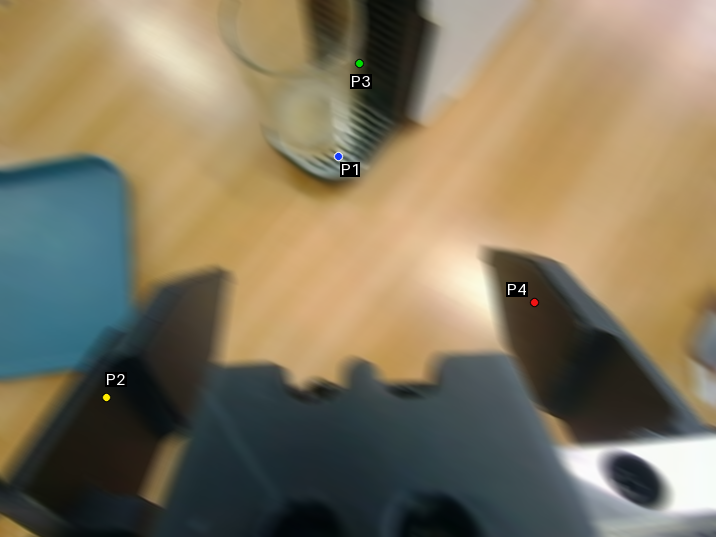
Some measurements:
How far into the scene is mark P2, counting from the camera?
Mark P2 sits 67 millimeters from the camera.
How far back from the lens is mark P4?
In camera coordinates, mark P4 has a depth of 92 millimeters.
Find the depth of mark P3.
Looking through the camera, mark P3 is about 228 millimeters away.
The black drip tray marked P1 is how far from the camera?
The black drip tray marked P1 has a depth from the camera of 249 millimeters.
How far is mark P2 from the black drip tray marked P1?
The straight-line distance between mark P2 and the black drip tray marked P1 is 221 millimeters.
